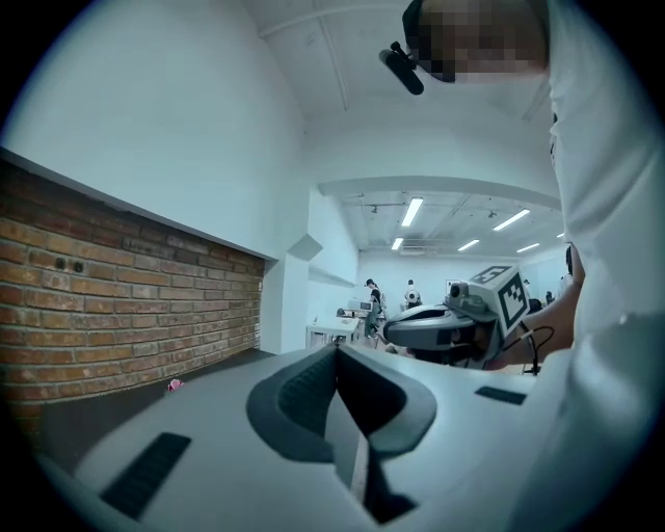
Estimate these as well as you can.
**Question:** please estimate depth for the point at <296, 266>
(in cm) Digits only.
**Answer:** 128.4

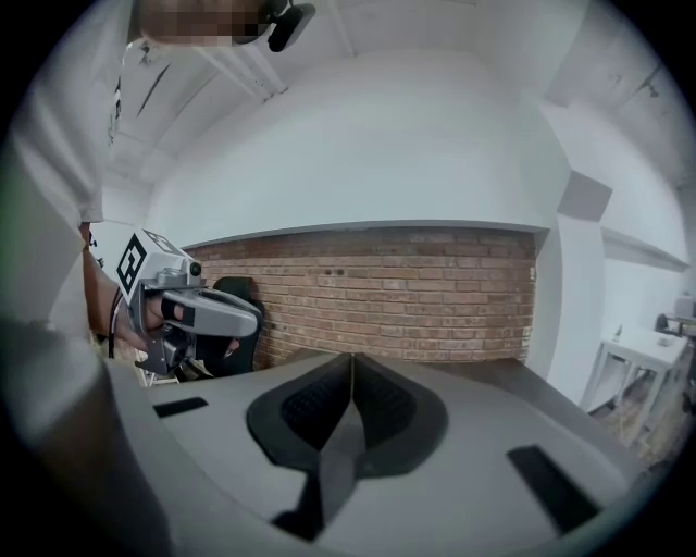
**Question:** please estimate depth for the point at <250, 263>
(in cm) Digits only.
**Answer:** 107.5

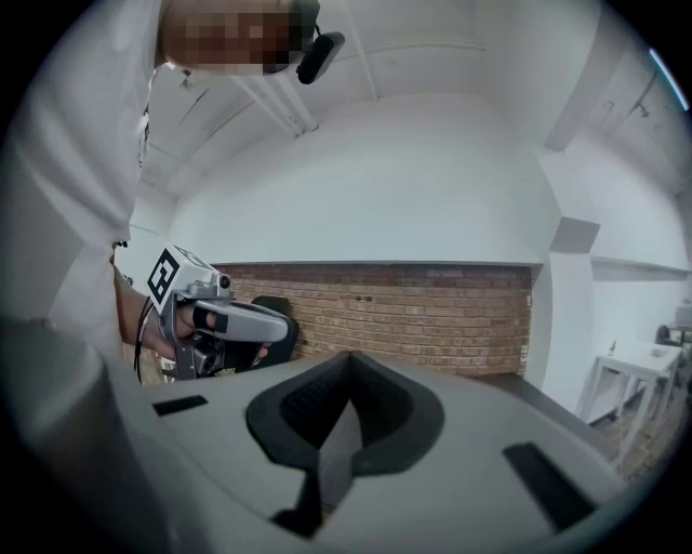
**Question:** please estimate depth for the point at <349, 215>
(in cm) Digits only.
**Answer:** 102.3

